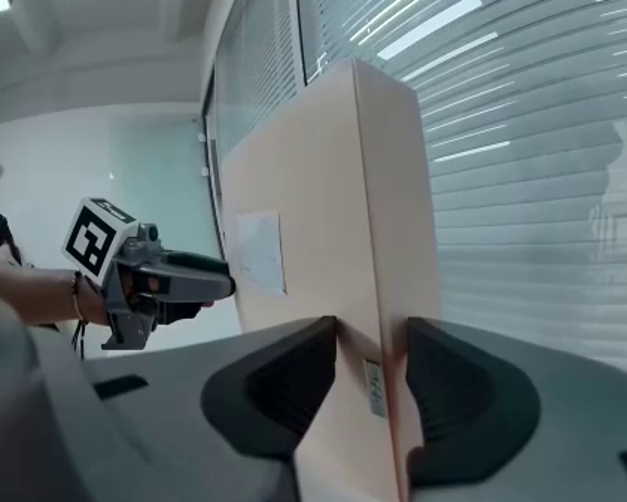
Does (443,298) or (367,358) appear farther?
(443,298)

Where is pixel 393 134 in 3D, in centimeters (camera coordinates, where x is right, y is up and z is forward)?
(3.7, 5.6, 9.3)

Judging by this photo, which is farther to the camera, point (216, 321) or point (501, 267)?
point (216, 321)

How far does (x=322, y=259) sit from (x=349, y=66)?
3.77 inches

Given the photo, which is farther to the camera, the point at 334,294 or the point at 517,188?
the point at 517,188

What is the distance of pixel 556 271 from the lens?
0.475 ft

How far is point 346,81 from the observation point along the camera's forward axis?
0.085 metres

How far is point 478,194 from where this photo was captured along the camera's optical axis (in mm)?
196

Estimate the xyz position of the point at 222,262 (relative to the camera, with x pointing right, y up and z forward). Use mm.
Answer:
(-120, -18, 304)

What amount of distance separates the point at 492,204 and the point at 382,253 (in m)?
0.187

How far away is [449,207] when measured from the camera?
0.232 metres

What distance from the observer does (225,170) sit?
0.638 feet

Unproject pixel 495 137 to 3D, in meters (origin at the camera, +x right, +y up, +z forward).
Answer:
(0.183, 0.110, 0.160)

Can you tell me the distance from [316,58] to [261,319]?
0.482 m

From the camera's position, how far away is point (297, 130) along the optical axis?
0.111m

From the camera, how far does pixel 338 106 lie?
91 mm

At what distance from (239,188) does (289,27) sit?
0.576 metres

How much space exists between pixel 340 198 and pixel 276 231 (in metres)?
0.054

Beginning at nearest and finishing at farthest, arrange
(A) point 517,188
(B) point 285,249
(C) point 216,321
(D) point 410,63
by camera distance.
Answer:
1. (B) point 285,249
2. (A) point 517,188
3. (D) point 410,63
4. (C) point 216,321

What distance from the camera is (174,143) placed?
1999mm

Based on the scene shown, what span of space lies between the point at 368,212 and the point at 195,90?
118.13 inches

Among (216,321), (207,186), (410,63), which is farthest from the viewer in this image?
(207,186)

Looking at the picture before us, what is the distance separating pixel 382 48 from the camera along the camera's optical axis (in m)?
0.236
